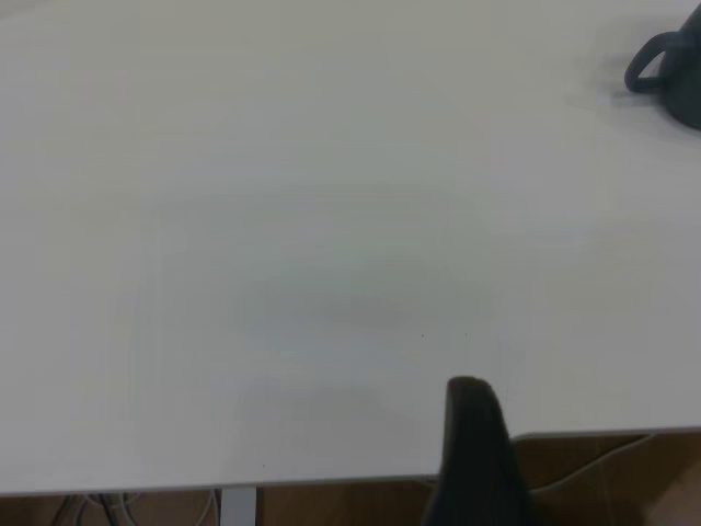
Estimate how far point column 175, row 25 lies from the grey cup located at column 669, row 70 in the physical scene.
427 mm.

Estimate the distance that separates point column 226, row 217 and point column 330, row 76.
164 mm.

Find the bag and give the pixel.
I can't find the bag in this picture.

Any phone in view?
Nope.

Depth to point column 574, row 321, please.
488 mm.

